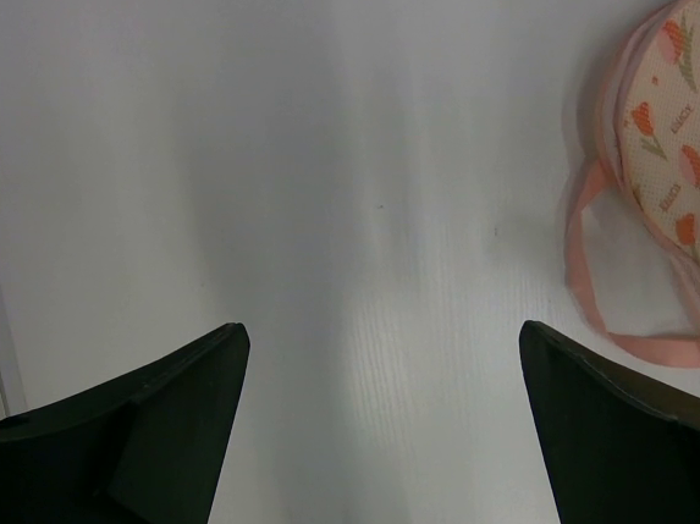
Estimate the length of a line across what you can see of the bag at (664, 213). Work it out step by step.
Real span ~ 25.8 cm
Edge pixels: (664, 7), (664, 364)
Span in the image = 364 - 7 = 357 px
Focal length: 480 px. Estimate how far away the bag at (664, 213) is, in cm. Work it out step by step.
Depth = focal length * real span / span in the image = 480 * 25.8 / 357 = 34.7 cm
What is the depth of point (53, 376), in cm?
33.3
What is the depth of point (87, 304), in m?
0.33
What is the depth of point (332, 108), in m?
0.33
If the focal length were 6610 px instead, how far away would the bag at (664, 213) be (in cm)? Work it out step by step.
Depth = focal length * real span / span in the image = 6610 * 25.8 / 357 = 477.7 cm
